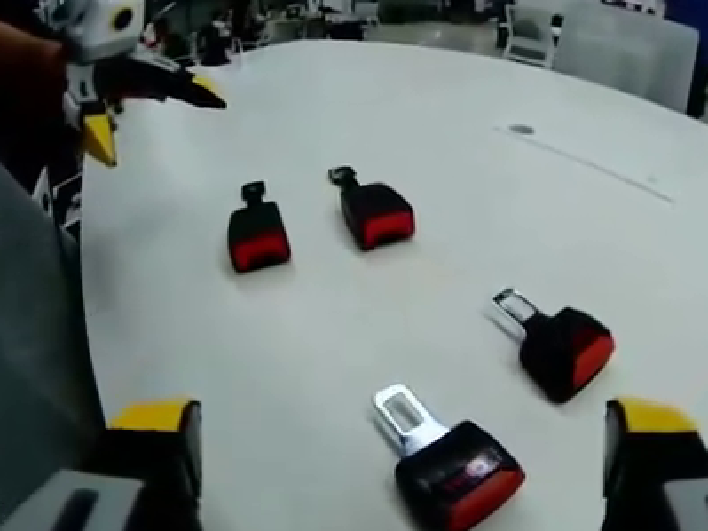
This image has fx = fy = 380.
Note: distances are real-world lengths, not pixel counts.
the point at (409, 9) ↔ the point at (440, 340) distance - 674 cm.
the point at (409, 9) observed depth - 528 cm.
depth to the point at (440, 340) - 23 cm.
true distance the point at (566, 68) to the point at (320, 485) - 121 cm.
